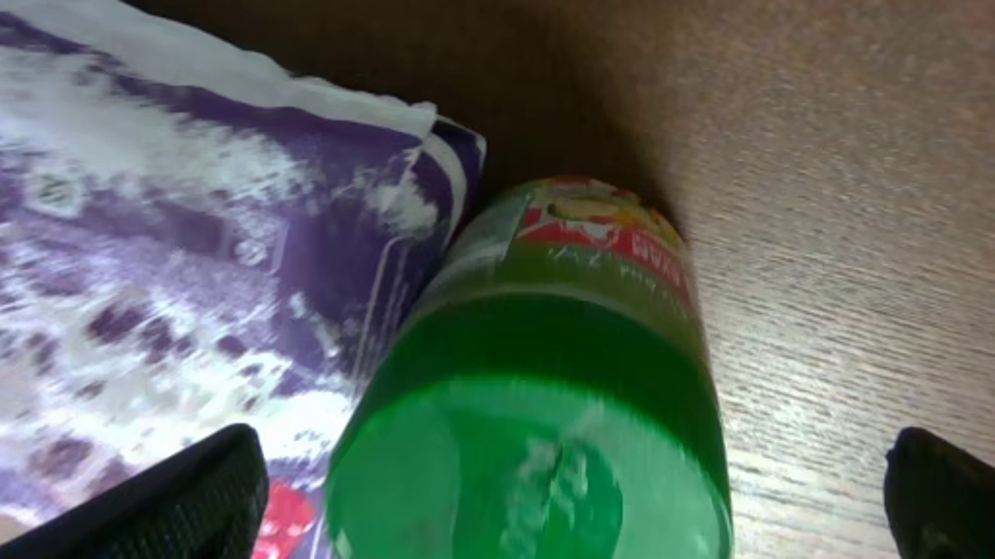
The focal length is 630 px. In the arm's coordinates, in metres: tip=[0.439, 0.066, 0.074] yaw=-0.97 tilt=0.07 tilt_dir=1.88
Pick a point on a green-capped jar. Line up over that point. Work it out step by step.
Green-capped jar: pixel (528, 468)
Where the gripper would land: (567, 461)
Offset right in the image ≈ -0.005 m
Offset up in the image ≈ 0.001 m
Image right, in the arm's axes = (cos(yaw), sin(yaw)) = (cos(-0.97), sin(-0.97)) = (0.565, -0.825)
Image up, in the arm's axes = (-sin(yaw), cos(yaw)) = (0.825, 0.565)
Move = offset right × image right + offset up × image up = -0.005 × (0.565, -0.825) + 0.001 × (0.825, 0.565) = (-0.002, 0.005) m
New position = tip + move = (0.439, 0.066) + (-0.002, 0.005) = (0.437, 0.071) m
Length of the move = √((-0.002)² + 0.005²) = 0.005 m
Already lined up (within 0.02 m)? 0.005 < 0.02, so yes
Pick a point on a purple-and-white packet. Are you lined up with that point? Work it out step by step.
Purple-and-white packet: pixel (210, 202)
Where the gripper would land: (567, 461)
Offset right in the image ≈ -0.067 m
Offset up in the image ≈ 0.030 m
Image right, in the arm's axes = (cos(yaw), sin(yaw)) = (cos(-0.97), sin(-0.97)) = (0.565, -0.825)
Image up, in the arm's axes = (-sin(yaw), cos(yaw)) = (0.825, 0.565)
Move = offset right × image right + offset up × image up = -0.067 × (0.565, -0.825) + 0.030 × (0.825, 0.565) = (-0.013, 0.072) m
New position = tip + move = (0.439, 0.066) + (-0.013, 0.072) = (0.426, 0.138) m
Length of the move = √((-0.013)² + 0.072²) = 0.073 m
Lined up (within 0.02 m)? 0.073 ≥ 0.02, so no
